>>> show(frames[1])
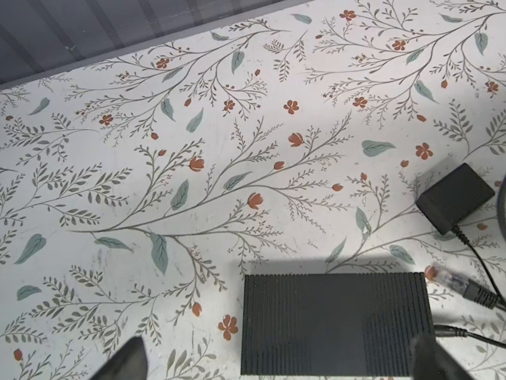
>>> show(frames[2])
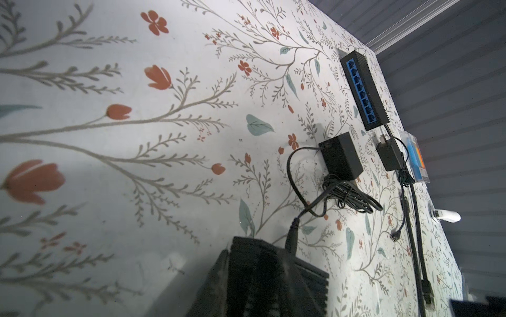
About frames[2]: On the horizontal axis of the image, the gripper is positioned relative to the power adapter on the left.
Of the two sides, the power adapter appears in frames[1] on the right.
